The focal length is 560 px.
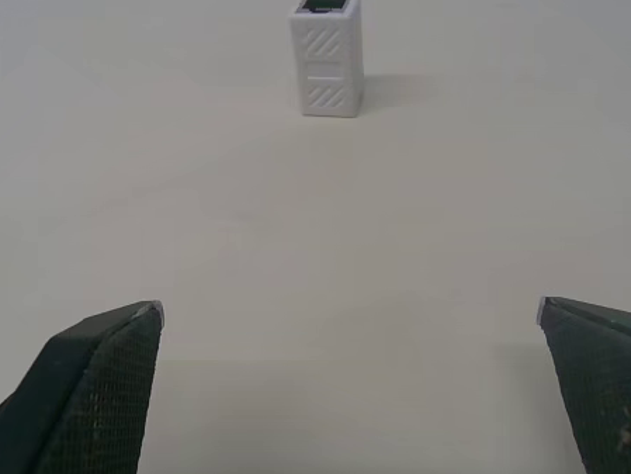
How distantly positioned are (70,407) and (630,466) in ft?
0.232

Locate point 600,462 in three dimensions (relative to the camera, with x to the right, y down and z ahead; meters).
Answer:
(0.041, 0.032, 0.077)

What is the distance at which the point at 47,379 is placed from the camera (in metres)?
0.066

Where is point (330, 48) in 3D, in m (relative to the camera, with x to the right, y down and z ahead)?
(0.005, -0.061, 0.182)

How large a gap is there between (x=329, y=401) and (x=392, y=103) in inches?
5.02

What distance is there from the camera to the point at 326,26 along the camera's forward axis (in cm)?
17.7

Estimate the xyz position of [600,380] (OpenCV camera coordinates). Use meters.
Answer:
(0.041, 0.021, 0.079)

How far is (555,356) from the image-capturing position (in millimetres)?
95

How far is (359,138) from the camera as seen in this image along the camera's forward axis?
192 millimetres

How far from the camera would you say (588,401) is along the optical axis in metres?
0.082

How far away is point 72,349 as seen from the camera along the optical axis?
0.072 meters

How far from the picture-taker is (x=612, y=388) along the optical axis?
7.6cm

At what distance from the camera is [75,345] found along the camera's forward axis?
7.3cm

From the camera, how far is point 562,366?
3.62 inches
